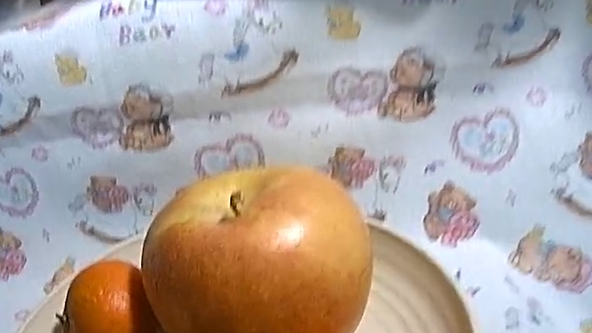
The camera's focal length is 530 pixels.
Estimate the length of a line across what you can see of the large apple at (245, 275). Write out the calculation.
Actual size ≈ 8.2 cm
Opposite edges: (159, 322), (361, 213)
Apparent size = √((361 − 159)² + (322 − 213)²) = 230 px
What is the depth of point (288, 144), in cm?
26.4
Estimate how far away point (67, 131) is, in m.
0.271
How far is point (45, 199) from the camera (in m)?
0.298
